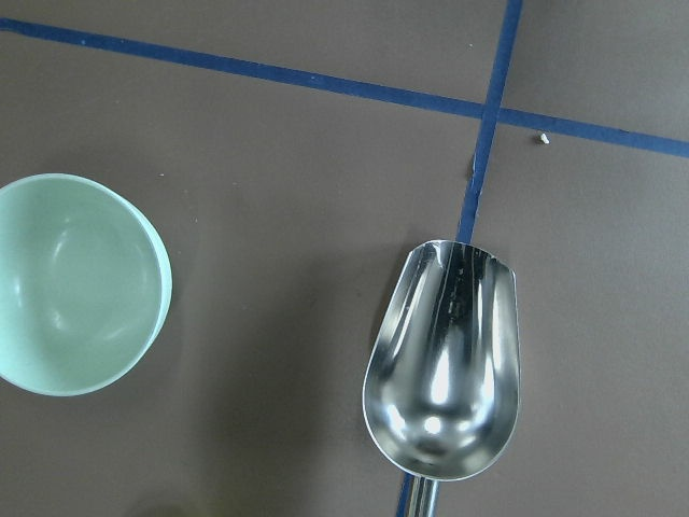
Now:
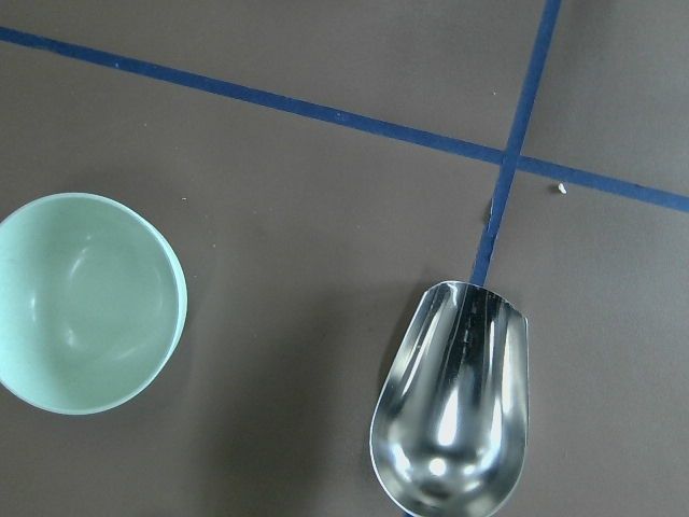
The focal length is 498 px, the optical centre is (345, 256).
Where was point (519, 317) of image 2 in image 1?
[506, 271]
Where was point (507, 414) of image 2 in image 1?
[499, 368]
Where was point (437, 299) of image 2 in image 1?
[423, 260]
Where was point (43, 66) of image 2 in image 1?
[9, 47]
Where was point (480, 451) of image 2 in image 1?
[474, 407]
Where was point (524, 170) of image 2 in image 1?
[506, 123]
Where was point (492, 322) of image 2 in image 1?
[479, 279]
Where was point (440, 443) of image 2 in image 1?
[434, 401]
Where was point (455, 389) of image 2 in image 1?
[446, 348]
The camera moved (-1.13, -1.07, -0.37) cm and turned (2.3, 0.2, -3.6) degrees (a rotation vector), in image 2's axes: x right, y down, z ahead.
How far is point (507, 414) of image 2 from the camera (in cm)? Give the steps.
Match in image 1: (499, 368)
Lens distortion: small
With the camera's turn undone = (499, 368) rotated by (-2.3, -0.2, 3.6) degrees = (491, 399)
Disparity in x = 491 - 507 = -16 px
Pixels from centre = 491 - 345 = 146 px
Depth = (focal length * move right - pixels from centre * move ahead) / disparity = (498 * (-1.13) - 146 * (-0.37)) / (-16) = (-562.74 - (-54.02)) / (-16) = -508.72 / (-16) = 31.8 cm
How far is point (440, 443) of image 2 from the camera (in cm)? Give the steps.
Match in image 1: (434, 401)
Lens distortion: small
With the camera's turn undone = (434, 401) rotated by (-2.3, -0.2, 3.6) degrees = (423, 428)
Disparity in x = 423 - 440 = -17 px
Pixels from centre = 423 - 345 = 78 px
Depth = (focal length * move right - pixels from centre * move ahead) / disparity = (498 * (-1.13) - 78 * (-0.37)) / (-17) = (-562.74 - (-28.86)) / (-17) = -533.88 / (-17) = 31.4 cm
